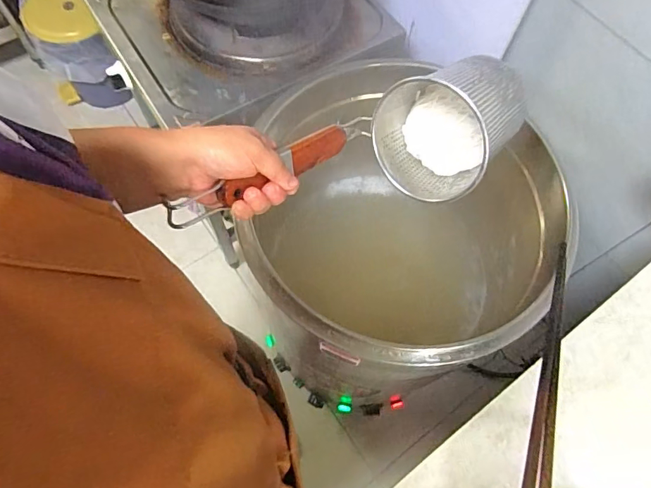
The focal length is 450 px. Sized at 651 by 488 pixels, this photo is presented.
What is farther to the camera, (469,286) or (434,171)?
(469,286)

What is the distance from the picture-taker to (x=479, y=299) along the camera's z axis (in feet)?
3.036

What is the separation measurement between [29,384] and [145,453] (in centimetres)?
4.7

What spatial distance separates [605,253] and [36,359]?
1101mm

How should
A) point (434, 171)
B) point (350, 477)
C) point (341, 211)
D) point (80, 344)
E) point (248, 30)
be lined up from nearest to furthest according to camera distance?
point (80, 344)
point (434, 171)
point (248, 30)
point (341, 211)
point (350, 477)

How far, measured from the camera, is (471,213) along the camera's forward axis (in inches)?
36.86

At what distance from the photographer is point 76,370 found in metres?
0.159

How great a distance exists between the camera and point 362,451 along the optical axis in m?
1.274

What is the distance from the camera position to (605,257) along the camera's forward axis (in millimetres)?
987

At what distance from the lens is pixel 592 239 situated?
100.8 centimetres

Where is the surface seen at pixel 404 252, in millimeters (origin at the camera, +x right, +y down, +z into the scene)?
(178, 19, 1007)

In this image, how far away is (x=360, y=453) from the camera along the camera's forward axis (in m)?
1.274

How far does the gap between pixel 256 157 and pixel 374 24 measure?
709 mm

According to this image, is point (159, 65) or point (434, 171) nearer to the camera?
point (434, 171)

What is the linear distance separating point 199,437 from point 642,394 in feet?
2.066

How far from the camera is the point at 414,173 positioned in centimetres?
51.0

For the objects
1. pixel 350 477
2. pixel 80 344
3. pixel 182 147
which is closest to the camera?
pixel 80 344

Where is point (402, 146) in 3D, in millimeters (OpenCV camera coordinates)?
(89, -113, 518)

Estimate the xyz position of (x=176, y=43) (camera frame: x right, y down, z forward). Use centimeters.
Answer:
(-29.7, -40.2, 92.2)

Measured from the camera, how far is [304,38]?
35.05 inches

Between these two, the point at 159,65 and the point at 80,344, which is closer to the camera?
the point at 80,344

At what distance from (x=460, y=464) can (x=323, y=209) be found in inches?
24.60

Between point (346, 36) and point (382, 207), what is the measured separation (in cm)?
36.4
